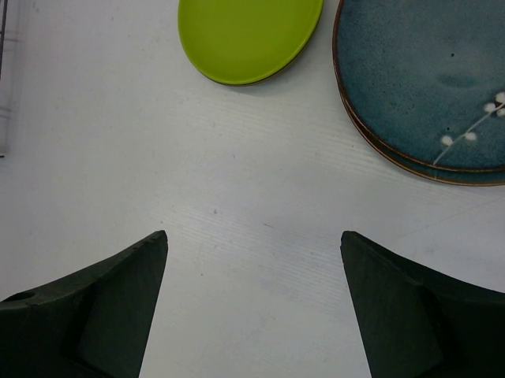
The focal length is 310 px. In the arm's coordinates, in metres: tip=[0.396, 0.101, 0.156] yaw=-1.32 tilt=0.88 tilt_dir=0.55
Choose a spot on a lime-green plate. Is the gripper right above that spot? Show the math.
Lime-green plate: at (239, 42)
Going straight down, the gripper lands at: (311, 212)
Gap right in the picture: about -0.067 m
Gap up in the picture: about 0.170 m
Picture right, in the arm's axes = (cos(yaw), sin(yaw)) = (cos(-1.32), sin(-1.32)) = (0.248, -0.969)
Picture up, in the arm's axes = (-sin(yaw), cos(yaw)) = (0.969, 0.248)
Move = gap right * picture right + gap up * picture up = -0.067 * (0.248, -0.969) + 0.170 * (0.969, 0.248) = (0.148, 0.107) m
Target = tip + move = (0.396, 0.101) + (0.148, 0.107) = (0.544, 0.208) m
Distance to move = sqrt(0.148^2 + 0.107^2) = 0.183 m
Lined up (within 0.02 m)? 0.183 >= 0.02, so no
